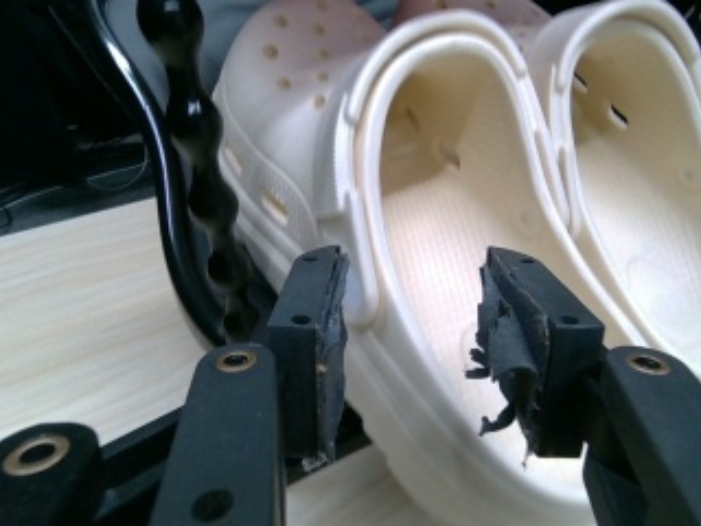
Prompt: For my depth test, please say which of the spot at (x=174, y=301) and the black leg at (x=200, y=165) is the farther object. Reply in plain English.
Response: Of the spot at (x=174, y=301) and the black leg at (x=200, y=165), the one farther from the camera is the spot at (x=174, y=301).

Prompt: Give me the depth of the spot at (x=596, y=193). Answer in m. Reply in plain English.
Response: Seen from the camera, the spot at (x=596, y=193) lies at a depth of 0.224 m.

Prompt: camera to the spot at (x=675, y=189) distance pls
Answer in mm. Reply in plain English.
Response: The range from the camera to the spot at (x=675, y=189) is 209 mm.

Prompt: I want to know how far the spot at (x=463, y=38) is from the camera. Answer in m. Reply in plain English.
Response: The distance between the lens and the spot at (x=463, y=38) is 0.158 m.

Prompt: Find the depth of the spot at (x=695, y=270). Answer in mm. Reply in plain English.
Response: From the viewpoint of this photo, the spot at (x=695, y=270) is 201 mm away.

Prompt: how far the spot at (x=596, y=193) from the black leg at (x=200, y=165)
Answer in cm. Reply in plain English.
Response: The direct distance between the spot at (x=596, y=193) and the black leg at (x=200, y=165) works out to 18.2 cm.

